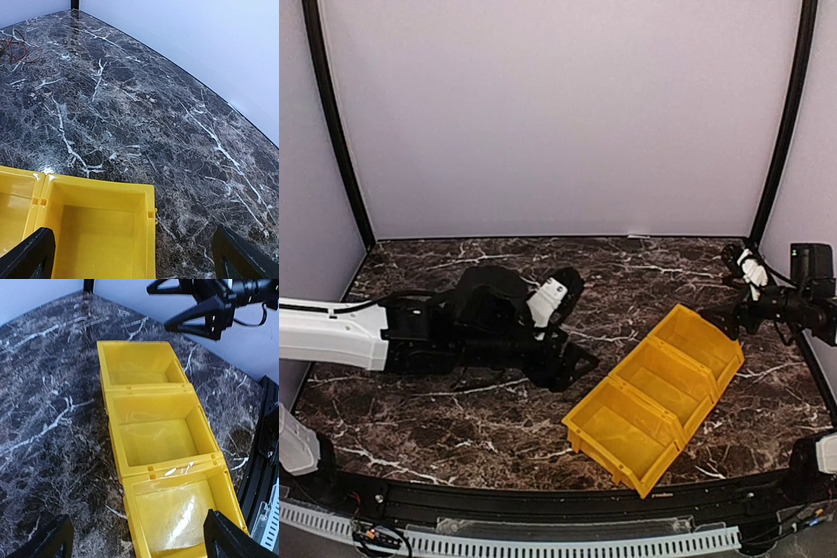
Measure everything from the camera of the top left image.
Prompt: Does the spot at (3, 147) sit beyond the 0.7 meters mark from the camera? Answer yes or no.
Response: No

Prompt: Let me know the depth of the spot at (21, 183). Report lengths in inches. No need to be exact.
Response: Roughly 8 inches.

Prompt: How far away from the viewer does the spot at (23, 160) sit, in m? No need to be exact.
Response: Roughly 0.28 meters.

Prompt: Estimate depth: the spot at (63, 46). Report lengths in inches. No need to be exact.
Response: That's 20 inches.

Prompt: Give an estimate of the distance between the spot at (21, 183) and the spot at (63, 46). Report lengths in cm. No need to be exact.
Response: Just about 44 centimeters.

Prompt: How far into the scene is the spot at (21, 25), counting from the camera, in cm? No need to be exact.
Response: Somewhere near 58 centimeters.

